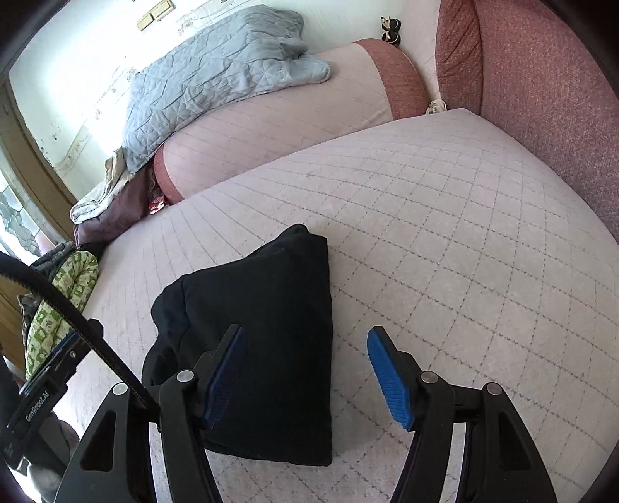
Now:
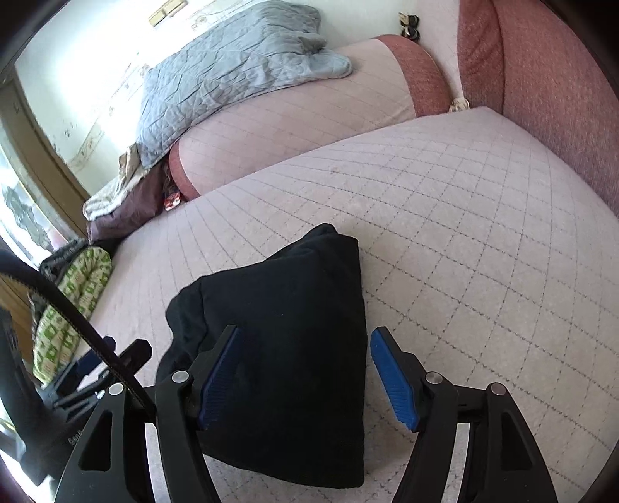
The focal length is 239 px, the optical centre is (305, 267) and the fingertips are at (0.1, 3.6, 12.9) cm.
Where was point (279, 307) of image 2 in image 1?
[250, 300]
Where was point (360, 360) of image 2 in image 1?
[326, 349]
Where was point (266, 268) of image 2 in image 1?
[242, 265]
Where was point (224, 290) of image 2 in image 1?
[204, 287]
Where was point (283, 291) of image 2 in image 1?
[254, 286]
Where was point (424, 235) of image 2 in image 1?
[390, 233]
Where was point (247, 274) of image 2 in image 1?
[225, 272]
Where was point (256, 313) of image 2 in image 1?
[230, 306]
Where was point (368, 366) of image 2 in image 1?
[335, 355]
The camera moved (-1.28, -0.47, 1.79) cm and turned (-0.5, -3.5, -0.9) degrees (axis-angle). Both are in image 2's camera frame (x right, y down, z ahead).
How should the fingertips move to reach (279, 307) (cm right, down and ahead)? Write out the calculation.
Same point in image 1: (250, 300)
Lens distortion: too large to triangulate
Depth by eye ≈ 16.4 cm
Right of the camera = (x − centre x) × depth ÷ focal length = (279 − 305) × 16.4 ÷ 239 = -1.8 cm
Down from the camera = (y − centre y) × depth ÷ focal length = (307 − 267) × 16.4 ÷ 239 = 2.7 cm
Offset = (right, down, depth) − fingertips = (-1.8, 2.7, 16.4) − (0.1, 3.6, 12.9) = (-1.9, -0.9, 3.5) cm
Would the fingertips close on that exact spot? no
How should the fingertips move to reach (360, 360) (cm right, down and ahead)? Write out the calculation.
Same point in image 1: (326, 349)
Lens distortion: too large to triangulate
Depth by eye ≈ 15.5 cm
Right of the camera ≈ 3.8 cm
Down from the camera ≈ 6.4 cm
Offset = (right, down, depth) − fingertips = (3.8, 6.4, 15.5) − (0.1, 3.6, 12.9) = (3.7, 2.8, 2.6) cm
Would the fingertips close on that exact spot? no
